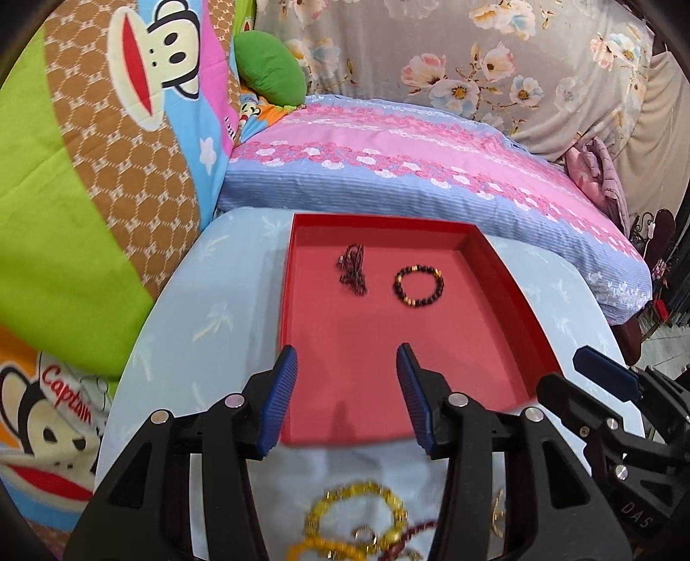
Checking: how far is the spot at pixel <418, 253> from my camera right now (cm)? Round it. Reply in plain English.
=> The distance between the lens and the spot at pixel <418, 253> is 34 centimeters.
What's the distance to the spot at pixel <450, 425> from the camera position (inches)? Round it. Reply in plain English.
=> The depth of the spot at pixel <450, 425> is 3 inches.
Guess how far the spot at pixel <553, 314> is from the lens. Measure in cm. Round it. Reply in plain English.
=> The spot at pixel <553, 314> is at a depth of 28 centimeters.
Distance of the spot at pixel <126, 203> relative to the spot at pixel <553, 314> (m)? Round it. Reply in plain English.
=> distance from the spot at pixel <553, 314> to the spot at pixel <126, 203> is roughly 0.54 meters
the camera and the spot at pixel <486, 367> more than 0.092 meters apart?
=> yes
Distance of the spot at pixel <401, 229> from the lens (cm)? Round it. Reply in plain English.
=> The spot at pixel <401, 229> appears at a camera distance of 32 centimeters.
